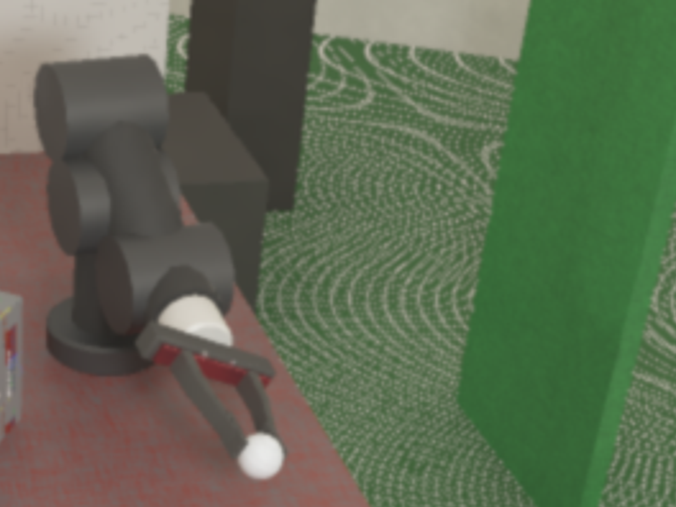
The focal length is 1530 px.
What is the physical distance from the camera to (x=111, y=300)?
1.530m

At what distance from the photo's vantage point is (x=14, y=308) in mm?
1436

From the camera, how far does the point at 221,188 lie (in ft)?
9.749

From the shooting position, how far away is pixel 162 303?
4.820 ft

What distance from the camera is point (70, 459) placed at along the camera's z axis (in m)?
1.462
